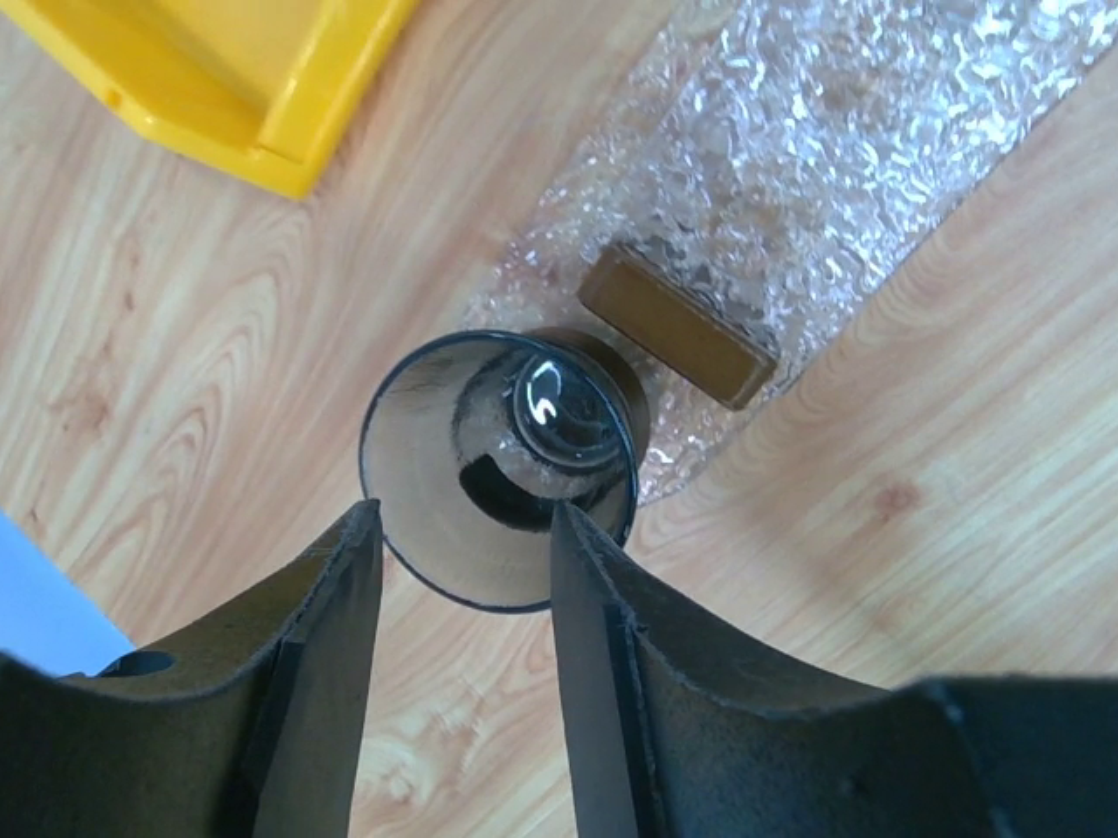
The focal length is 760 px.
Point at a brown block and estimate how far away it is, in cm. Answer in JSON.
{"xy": [629, 295], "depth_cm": 21.7}
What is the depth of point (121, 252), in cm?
38.0
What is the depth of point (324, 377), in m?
0.36
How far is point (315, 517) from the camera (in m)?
0.38
